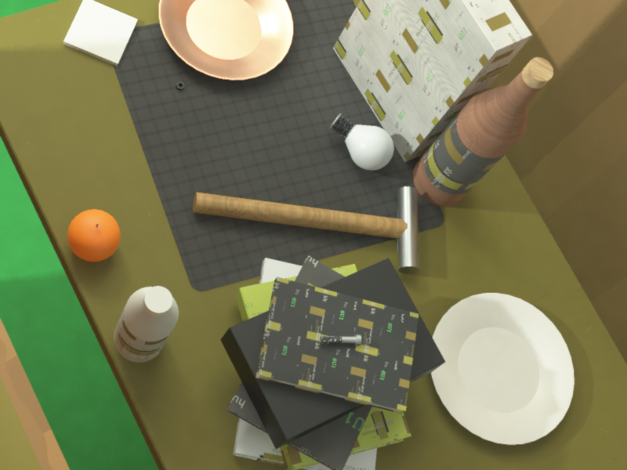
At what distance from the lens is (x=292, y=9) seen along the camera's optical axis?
1624 millimetres

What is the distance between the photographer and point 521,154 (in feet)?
6.734

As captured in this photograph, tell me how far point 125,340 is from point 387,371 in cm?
29.5

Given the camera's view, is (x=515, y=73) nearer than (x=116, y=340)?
No

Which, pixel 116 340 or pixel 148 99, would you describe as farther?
pixel 148 99

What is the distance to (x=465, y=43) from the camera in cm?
136.5

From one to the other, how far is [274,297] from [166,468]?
9.02 inches

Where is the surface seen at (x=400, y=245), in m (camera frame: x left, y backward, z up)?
(-0.110, -1.515, -0.013)

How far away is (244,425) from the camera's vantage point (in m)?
1.374

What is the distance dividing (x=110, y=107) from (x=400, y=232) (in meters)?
0.398

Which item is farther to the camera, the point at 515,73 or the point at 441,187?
the point at 515,73

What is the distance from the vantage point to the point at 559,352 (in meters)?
1.527

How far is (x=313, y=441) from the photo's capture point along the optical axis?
4.436ft

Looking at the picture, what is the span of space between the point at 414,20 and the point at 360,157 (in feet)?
0.637

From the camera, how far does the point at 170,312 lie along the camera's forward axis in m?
1.291

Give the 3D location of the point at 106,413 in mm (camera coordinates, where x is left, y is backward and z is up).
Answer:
(385, -2229, -333)

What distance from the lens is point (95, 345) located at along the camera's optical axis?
89.37 inches

